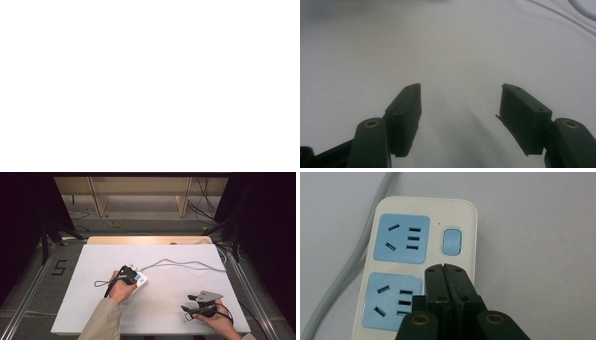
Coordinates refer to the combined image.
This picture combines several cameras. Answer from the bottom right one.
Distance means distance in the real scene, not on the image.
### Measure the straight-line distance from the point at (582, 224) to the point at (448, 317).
around 15.7 centimeters

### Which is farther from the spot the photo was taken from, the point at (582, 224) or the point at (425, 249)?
the point at (582, 224)

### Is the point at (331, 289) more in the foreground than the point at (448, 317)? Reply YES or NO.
NO

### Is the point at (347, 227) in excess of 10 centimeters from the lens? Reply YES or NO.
YES

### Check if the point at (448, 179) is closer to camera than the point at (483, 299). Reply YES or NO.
NO

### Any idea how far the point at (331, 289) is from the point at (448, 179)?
around 13.4 centimeters

